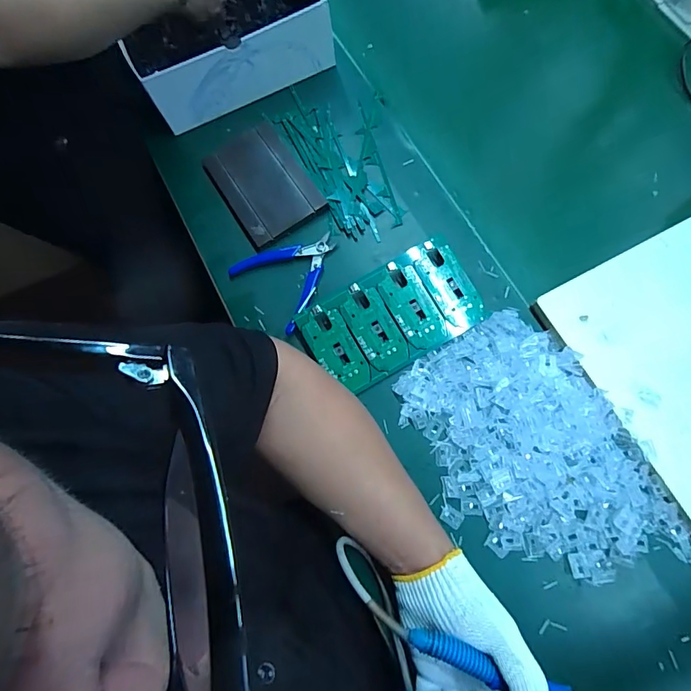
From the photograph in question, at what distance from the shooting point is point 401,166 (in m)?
0.54

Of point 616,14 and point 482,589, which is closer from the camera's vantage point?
point 482,589

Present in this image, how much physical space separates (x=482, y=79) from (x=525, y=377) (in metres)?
0.54

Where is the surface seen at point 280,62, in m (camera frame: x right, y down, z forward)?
(-0.078, -0.340, 0.530)

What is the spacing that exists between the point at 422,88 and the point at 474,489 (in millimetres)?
636

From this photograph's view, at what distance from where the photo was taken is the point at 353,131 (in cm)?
55.1

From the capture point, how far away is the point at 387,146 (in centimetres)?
54.4

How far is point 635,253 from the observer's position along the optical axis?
1.579ft

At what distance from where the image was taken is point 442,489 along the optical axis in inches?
17.35

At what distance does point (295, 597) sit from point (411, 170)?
466 mm

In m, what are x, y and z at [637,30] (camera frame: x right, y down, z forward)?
(0.416, -0.450, 0.630)

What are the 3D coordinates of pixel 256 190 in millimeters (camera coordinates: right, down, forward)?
(-104, -182, 518)

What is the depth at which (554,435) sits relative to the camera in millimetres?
426

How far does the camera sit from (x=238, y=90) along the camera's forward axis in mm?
537

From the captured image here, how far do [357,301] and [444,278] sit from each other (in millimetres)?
99

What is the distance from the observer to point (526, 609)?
16.12 inches

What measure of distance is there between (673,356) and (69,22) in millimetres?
630

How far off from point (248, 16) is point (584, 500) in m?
0.70

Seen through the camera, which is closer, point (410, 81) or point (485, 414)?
point (485, 414)

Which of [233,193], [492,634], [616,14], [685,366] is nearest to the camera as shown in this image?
[492,634]

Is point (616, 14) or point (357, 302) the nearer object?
point (357, 302)

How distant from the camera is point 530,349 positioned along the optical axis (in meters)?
0.45

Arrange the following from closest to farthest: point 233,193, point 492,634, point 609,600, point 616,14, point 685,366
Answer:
point 492,634, point 609,600, point 685,366, point 233,193, point 616,14
